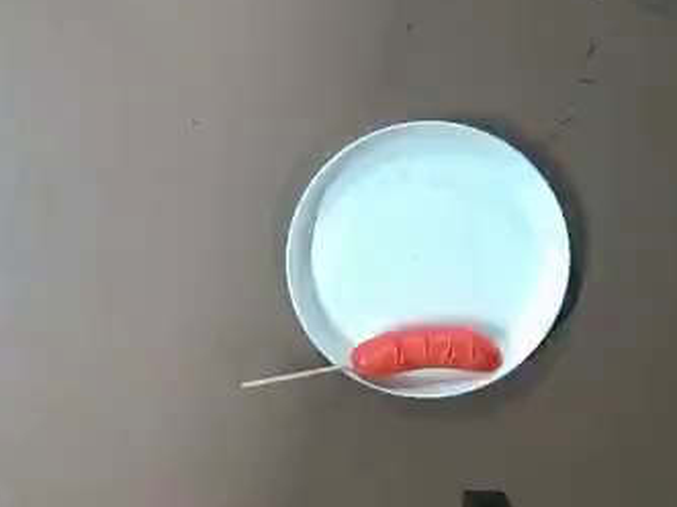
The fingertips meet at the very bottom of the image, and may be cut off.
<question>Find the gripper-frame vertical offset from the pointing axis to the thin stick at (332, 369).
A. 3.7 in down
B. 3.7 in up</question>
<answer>A. 3.7 in down</answer>
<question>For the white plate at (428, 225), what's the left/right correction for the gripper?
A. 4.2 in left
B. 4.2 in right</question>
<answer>B. 4.2 in right</answer>
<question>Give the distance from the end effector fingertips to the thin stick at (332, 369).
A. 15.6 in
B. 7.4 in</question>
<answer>A. 15.6 in</answer>
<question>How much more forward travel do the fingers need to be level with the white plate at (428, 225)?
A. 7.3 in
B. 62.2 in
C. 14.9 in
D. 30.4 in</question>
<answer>C. 14.9 in</answer>
